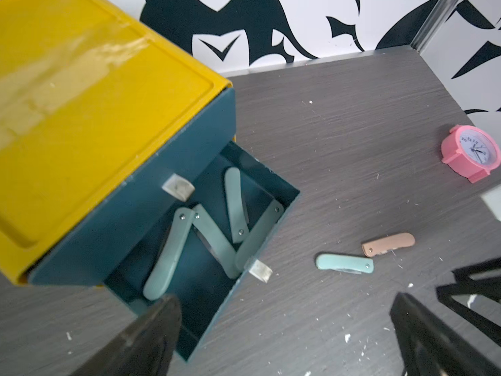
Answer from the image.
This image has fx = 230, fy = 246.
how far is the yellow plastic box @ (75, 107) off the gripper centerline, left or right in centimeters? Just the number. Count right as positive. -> -15.1
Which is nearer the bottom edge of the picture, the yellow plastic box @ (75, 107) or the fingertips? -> the fingertips
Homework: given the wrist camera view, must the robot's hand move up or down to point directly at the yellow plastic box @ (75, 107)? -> up
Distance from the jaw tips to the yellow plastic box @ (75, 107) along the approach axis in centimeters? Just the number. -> 10.8
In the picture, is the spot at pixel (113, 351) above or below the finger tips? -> below
